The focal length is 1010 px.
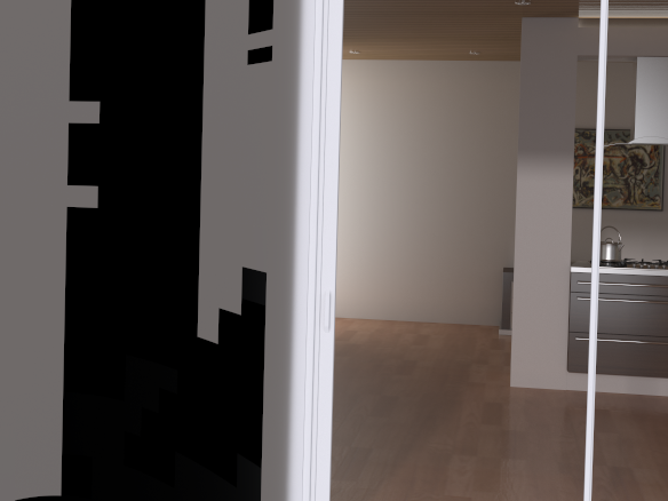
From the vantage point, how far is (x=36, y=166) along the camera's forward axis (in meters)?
4.35

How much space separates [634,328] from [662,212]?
3165 mm

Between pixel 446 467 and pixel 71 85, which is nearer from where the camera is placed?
pixel 71 85

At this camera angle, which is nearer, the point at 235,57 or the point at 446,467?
the point at 235,57

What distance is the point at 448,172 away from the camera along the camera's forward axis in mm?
10386

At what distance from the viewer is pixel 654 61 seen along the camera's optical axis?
7.23 m

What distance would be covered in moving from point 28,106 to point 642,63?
464cm

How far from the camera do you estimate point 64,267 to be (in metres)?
4.36

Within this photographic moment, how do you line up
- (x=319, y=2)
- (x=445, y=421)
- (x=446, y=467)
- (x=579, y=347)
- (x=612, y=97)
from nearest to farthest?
(x=319, y=2) < (x=446, y=467) < (x=445, y=421) < (x=579, y=347) < (x=612, y=97)

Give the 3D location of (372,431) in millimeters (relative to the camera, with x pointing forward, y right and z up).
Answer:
(6131, 229, -1081)

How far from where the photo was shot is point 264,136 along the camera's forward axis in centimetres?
416

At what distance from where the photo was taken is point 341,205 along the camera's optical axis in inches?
418

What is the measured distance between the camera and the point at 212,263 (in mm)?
4242

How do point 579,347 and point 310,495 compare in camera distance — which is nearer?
point 310,495

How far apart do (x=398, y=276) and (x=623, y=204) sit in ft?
7.82

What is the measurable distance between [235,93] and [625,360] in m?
4.23

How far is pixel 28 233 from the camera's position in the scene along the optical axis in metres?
4.38

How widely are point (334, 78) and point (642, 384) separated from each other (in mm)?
4250

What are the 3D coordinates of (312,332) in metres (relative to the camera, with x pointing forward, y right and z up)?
(4.20, -0.09, -0.33)

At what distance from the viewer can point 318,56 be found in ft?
13.5

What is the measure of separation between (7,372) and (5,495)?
540 mm

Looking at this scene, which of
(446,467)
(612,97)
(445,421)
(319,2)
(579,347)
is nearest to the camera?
(319,2)

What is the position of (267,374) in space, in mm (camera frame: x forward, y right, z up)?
(4237, -277, -512)
